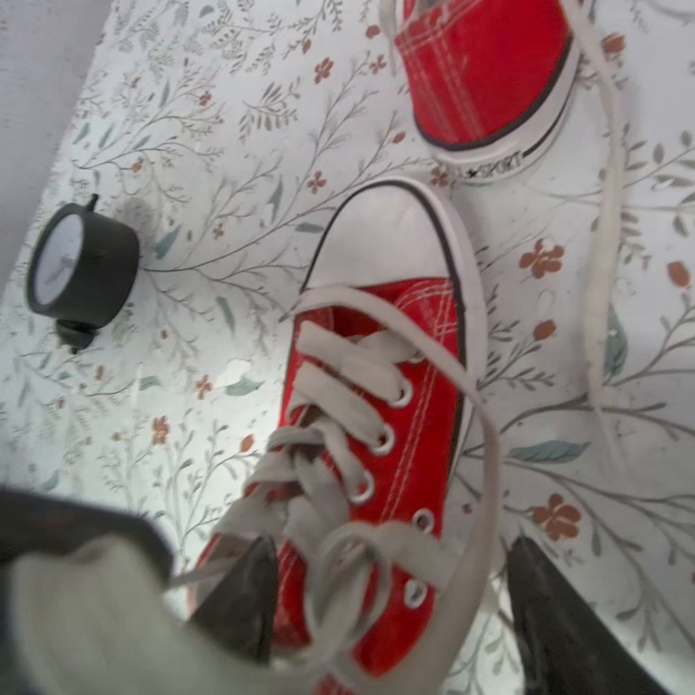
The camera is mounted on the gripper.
> Suppose the shoe at (346, 488) got nudged directly away from the small black round clock at (83, 269). Would it move to the left or right in the image?
1) left 2) right
2
> If the picture were mirrored vertically, on which side of the shoe at (346, 488) would the small black round clock at (83, 269) show up, left or right?
1) left 2) right
1
